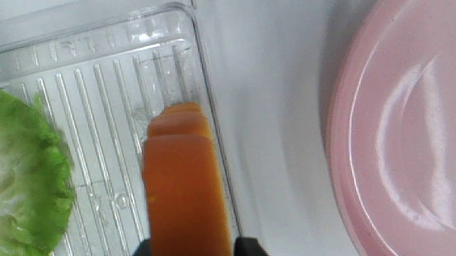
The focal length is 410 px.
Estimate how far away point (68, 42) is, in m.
0.222
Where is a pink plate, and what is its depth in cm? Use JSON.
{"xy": [394, 127], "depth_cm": 21.1}
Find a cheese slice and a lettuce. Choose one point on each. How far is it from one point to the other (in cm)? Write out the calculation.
Cheese slice: at (187, 217), depth ≈ 8.9 cm
Lettuce: at (4, 194), depth ≈ 21.4 cm
Offset in the image plane ≈ 9.8 cm
Depth offset = 21.4 − 8.9 = 12.5 cm
Distance = √(offset in the image plane² + depth offset²) = √(9.8² + 12.5²) = 15.9 cm
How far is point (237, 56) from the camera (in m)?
0.218
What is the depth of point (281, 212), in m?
0.229
